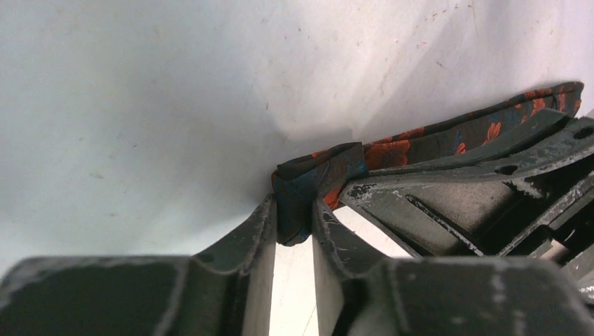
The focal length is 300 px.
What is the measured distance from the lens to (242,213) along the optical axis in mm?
143

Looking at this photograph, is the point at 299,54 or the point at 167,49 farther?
the point at 299,54

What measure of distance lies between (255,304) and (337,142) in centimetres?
10.8

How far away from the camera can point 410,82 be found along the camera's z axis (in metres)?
0.197

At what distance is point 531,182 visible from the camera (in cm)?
14.0

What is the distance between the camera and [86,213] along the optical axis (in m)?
0.101

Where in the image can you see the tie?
[420,143]

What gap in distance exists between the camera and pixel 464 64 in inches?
9.32

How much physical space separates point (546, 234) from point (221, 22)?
0.549ft

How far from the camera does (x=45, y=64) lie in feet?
0.272

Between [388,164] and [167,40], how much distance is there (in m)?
0.140

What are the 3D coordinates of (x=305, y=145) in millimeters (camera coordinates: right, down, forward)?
(3, -12, 155)

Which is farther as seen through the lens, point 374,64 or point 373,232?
point 373,232

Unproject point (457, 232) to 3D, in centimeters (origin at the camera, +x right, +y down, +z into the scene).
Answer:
(8.3, 3.4, 15.7)

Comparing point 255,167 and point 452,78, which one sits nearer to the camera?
point 255,167

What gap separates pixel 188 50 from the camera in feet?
0.345

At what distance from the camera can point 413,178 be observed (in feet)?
0.506

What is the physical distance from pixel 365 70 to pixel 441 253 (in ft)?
0.357
